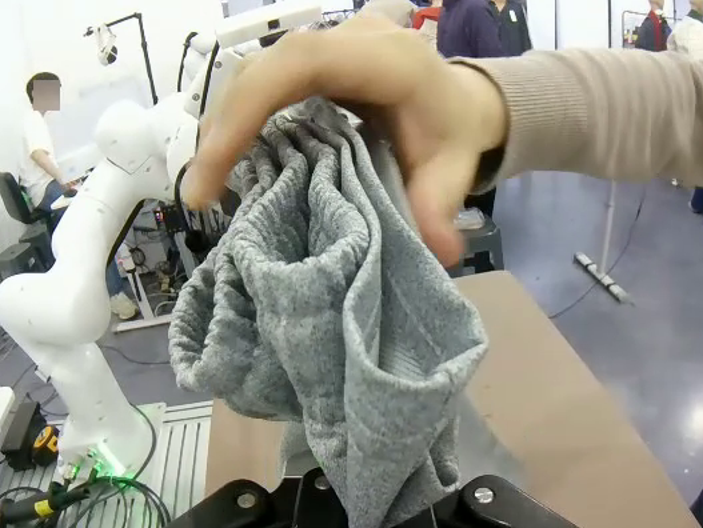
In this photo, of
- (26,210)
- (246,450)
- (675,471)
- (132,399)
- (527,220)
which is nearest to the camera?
(246,450)

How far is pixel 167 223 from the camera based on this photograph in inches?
94.46

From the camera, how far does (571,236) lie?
113.84 inches

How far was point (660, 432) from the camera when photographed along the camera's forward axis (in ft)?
4.898

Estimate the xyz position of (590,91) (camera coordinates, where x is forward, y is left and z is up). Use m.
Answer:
(0.238, -0.133, 0.099)

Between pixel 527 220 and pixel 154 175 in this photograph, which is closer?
pixel 154 175

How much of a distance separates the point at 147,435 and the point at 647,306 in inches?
91.08

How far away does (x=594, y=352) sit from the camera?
1.936 meters

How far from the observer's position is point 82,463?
0.739 metres

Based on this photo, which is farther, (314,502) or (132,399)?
(132,399)

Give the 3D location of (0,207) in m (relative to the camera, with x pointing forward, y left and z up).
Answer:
(2.957, 2.644, 0.460)

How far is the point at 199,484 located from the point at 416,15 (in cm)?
396.5

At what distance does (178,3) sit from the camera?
136.60 inches

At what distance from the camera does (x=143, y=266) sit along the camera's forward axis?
9.333 feet

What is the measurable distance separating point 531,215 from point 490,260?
3.844ft

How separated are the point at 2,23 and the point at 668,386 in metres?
4.877

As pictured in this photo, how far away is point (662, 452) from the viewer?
141.4 cm

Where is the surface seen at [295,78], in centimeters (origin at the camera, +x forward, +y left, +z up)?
(16.0, 2.0, 6.5)

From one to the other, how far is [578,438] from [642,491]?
121 mm

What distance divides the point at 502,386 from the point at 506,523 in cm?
65.1

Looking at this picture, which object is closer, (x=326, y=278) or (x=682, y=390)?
(x=326, y=278)

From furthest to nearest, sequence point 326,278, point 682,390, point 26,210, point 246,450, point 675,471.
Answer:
point 26,210
point 682,390
point 675,471
point 246,450
point 326,278

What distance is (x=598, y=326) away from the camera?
82.11 inches
